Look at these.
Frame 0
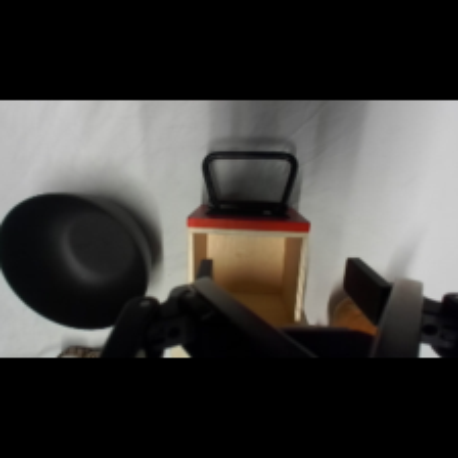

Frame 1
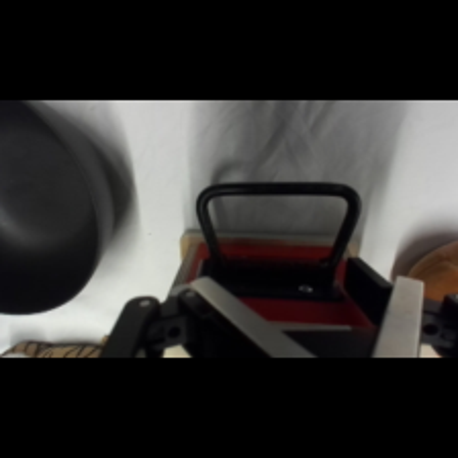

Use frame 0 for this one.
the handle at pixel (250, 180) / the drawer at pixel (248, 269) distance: 11.2cm
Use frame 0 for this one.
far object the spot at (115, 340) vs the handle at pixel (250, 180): the handle at pixel (250, 180)
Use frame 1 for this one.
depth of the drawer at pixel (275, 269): 15.4cm
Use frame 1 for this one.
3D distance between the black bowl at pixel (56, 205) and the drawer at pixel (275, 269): 20.2cm
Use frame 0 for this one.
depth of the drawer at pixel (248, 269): 32.2cm
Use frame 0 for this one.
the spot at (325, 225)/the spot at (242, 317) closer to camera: the spot at (242, 317)
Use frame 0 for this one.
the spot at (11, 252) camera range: 29.1cm
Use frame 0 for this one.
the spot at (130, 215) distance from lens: 32.1cm
